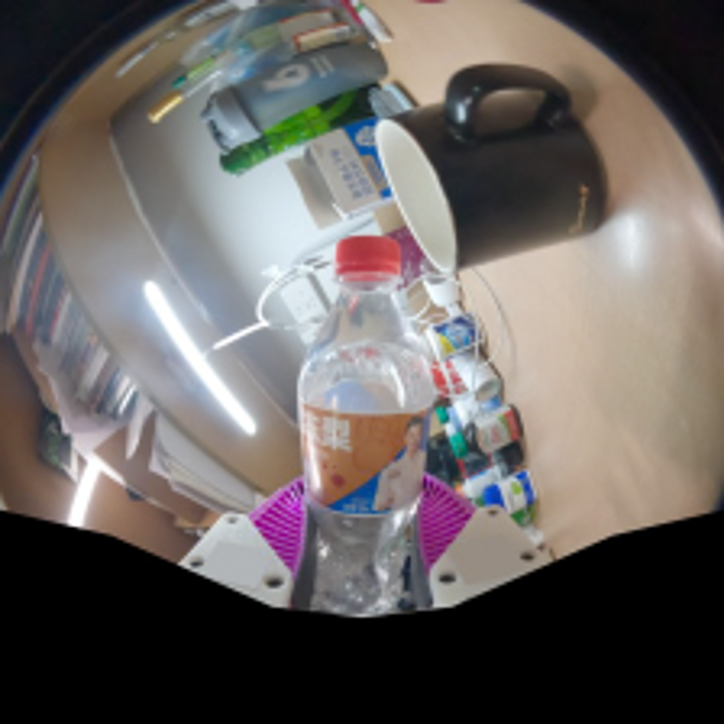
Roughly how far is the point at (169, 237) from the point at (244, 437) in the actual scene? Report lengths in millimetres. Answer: That's roughly 515 mm.
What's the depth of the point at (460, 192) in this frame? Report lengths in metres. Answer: 0.090 m, roughly.
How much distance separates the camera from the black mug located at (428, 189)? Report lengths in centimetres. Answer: Looks like 13.2 cm.
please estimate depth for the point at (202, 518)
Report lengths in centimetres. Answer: 60.7 cm.
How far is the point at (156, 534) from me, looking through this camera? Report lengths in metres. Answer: 0.562 m, roughly.
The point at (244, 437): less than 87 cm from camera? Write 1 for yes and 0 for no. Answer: 1
